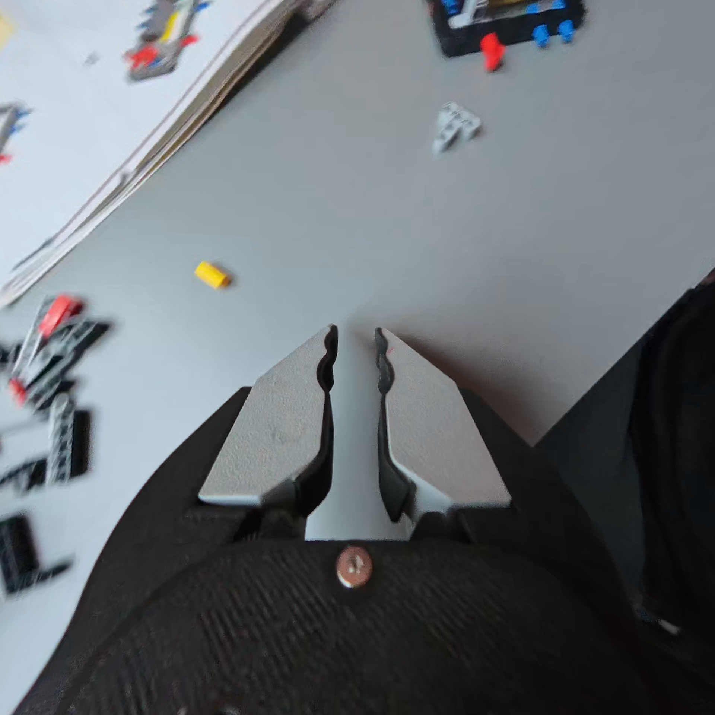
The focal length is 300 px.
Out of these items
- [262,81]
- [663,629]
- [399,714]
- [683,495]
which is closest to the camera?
[399,714]

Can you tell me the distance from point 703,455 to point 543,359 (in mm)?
156

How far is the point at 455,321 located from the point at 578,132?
0.136 m

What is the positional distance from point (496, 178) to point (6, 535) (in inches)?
12.68

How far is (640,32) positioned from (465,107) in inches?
4.63

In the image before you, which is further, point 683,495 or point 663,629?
point 663,629

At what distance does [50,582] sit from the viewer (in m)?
0.154

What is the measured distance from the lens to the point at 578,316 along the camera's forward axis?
16.6 centimetres

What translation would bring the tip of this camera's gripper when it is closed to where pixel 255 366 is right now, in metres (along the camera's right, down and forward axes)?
(-0.056, 0.020, 0.013)

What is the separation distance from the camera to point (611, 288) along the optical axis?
167mm

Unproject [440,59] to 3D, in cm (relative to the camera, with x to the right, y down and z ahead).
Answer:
(5.1, -18.2, 18.3)

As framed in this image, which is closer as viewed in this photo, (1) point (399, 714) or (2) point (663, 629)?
(1) point (399, 714)

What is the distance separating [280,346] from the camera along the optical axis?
0.167 metres

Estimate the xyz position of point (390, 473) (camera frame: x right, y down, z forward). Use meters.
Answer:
(0.008, 0.028, 0.072)

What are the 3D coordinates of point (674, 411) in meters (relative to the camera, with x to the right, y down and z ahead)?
(0.239, 0.041, 0.226)

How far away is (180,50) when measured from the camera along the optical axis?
17.2cm

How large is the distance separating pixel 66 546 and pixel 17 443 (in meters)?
0.061

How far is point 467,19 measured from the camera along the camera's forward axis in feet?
0.566

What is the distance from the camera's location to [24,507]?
15.9 cm

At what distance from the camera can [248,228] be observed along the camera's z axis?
0.174 metres

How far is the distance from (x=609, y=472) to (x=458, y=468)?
277 mm

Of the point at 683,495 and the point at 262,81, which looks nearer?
the point at 262,81

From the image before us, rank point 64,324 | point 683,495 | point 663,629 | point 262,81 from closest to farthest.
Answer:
point 64,324
point 262,81
point 683,495
point 663,629

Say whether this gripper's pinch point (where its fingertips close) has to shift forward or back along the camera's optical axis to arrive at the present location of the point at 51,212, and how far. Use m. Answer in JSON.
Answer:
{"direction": "forward", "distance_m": 0.021}

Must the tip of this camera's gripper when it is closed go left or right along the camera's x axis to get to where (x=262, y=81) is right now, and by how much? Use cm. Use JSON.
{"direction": "left", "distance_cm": 5.8}

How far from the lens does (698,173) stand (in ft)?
0.568

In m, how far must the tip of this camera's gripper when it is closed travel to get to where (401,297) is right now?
0.035
